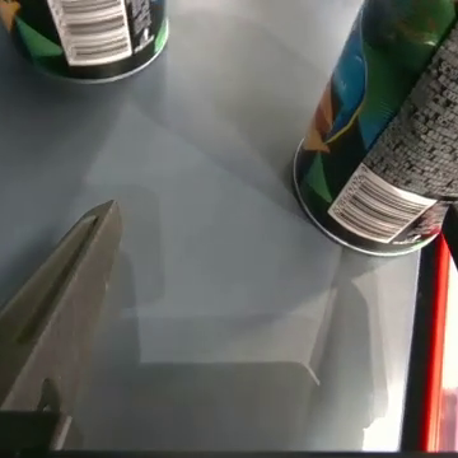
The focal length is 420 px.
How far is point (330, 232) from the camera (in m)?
0.157
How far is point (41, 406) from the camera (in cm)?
7.7
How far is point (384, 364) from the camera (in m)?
0.144
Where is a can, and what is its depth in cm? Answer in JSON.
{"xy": [89, 40], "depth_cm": 15.4}
